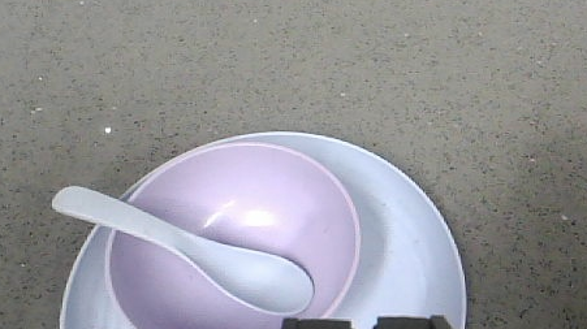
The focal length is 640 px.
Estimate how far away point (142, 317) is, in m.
0.33
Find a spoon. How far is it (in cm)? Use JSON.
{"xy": [263, 280], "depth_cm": 37.6}
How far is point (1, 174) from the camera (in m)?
0.43
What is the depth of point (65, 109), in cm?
46.7
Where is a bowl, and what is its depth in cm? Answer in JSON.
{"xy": [246, 194], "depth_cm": 39.3}
